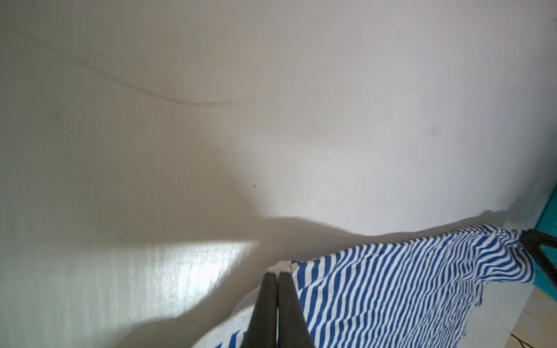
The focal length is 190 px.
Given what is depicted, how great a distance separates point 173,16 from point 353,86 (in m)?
0.088

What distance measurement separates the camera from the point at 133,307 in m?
0.090

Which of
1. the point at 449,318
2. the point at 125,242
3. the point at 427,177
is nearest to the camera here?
the point at 125,242

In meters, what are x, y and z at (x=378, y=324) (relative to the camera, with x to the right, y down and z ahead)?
(0.097, 0.137, 0.187)

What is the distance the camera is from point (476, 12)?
131mm

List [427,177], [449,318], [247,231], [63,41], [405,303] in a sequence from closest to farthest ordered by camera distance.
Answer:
[63,41] → [247,231] → [427,177] → [405,303] → [449,318]

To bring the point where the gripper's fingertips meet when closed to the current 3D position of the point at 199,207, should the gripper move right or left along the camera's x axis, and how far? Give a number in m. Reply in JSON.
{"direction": "left", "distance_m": 0.037}

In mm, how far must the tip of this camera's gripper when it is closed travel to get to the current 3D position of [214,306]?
42

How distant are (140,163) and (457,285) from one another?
35.1cm

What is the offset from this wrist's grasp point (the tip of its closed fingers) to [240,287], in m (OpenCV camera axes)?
(-0.022, 0.011, 0.016)

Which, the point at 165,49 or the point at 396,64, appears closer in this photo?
the point at 165,49

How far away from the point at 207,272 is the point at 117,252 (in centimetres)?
4.0

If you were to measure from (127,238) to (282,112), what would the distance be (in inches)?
3.38

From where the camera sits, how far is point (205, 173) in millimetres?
88

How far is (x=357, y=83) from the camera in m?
0.108

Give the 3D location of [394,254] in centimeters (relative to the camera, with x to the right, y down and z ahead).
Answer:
(10.0, 6.5, 16.6)

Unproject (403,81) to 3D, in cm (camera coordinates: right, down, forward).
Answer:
(7.8, -5.3, 12.0)

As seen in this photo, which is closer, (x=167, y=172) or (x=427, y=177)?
(x=167, y=172)

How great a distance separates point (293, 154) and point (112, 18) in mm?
83

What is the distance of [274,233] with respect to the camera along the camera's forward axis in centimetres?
11.1

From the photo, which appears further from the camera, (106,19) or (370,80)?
(370,80)

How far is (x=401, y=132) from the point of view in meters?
0.131

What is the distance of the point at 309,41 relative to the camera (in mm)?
91

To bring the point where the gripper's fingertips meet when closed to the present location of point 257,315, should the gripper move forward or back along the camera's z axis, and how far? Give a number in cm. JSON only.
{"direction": "back", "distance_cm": 2.7}

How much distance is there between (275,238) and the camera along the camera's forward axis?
0.113 metres

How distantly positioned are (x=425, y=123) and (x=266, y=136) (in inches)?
4.73

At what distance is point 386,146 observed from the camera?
5.06 inches
